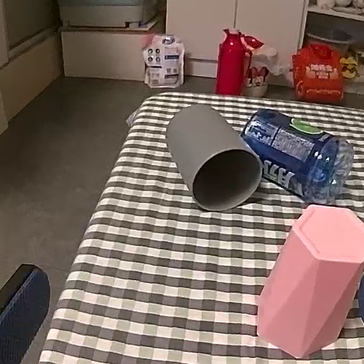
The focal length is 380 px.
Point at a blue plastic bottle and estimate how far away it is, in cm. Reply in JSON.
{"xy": [297, 156], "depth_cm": 36.4}
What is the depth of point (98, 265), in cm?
29.9
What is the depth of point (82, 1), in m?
1.748
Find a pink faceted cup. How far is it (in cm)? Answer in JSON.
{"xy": [311, 281], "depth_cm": 20.6}
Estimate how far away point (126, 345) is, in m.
0.241
